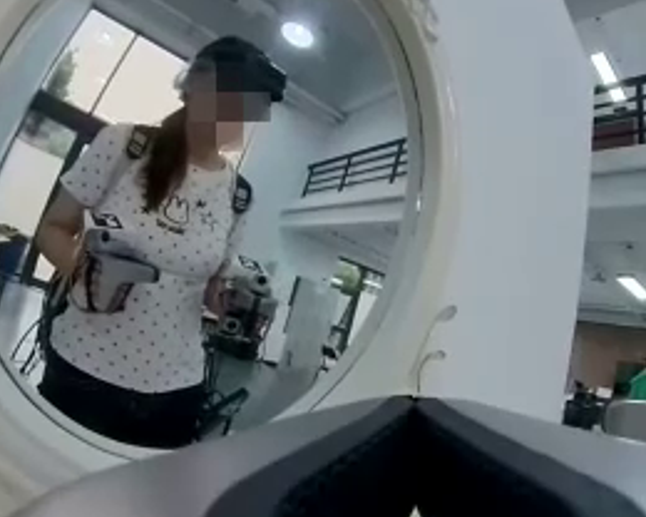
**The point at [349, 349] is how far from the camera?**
0.426 metres

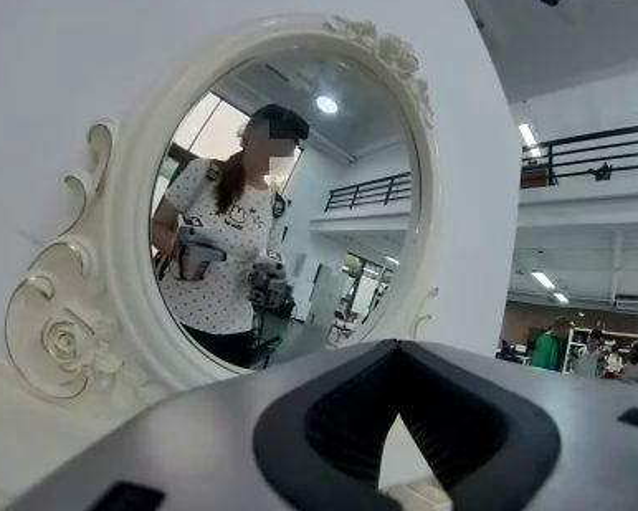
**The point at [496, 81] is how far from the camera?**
0.725 metres

